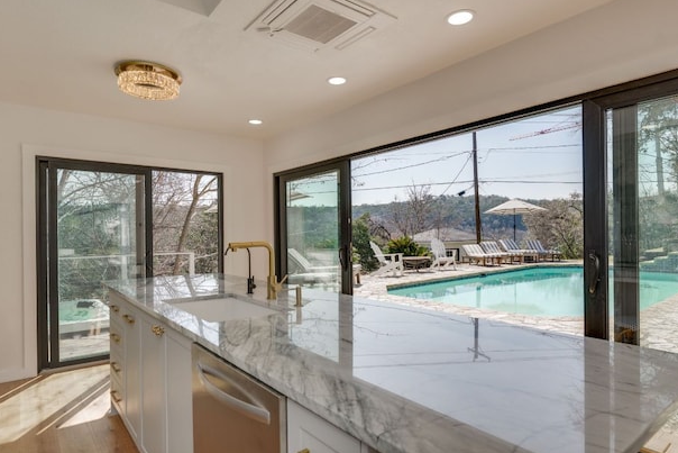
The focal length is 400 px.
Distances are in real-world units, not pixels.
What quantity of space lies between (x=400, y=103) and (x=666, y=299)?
2132 millimetres

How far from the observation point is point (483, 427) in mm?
671

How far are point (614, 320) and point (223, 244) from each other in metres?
3.76

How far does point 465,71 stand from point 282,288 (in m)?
1.89

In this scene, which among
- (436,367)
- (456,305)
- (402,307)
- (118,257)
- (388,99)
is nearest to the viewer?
(436,367)

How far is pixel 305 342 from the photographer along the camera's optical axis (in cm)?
121

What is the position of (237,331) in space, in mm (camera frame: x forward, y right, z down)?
(1369, -352, 361)

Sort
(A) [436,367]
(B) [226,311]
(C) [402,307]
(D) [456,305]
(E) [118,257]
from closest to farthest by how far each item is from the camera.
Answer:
(A) [436,367] < (C) [402,307] < (B) [226,311] < (E) [118,257] < (D) [456,305]

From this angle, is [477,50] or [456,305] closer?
[477,50]

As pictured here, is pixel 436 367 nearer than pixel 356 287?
Yes

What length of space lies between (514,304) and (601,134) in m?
5.47

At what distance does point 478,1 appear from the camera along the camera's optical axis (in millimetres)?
2005

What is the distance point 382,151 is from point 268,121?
1365 millimetres

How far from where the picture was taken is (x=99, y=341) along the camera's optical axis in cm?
389

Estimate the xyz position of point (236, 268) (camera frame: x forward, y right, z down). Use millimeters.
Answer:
(4734, -1229, 497)

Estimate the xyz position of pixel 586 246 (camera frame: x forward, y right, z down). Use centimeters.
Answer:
(218, 134, 11)

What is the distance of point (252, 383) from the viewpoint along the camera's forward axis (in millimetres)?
1052

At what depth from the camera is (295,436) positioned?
3.00 ft

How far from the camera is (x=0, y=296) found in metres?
3.36

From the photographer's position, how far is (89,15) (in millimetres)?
2043

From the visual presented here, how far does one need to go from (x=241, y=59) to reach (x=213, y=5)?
611 mm

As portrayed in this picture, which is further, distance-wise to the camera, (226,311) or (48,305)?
(48,305)

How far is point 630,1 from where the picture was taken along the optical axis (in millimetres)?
1979
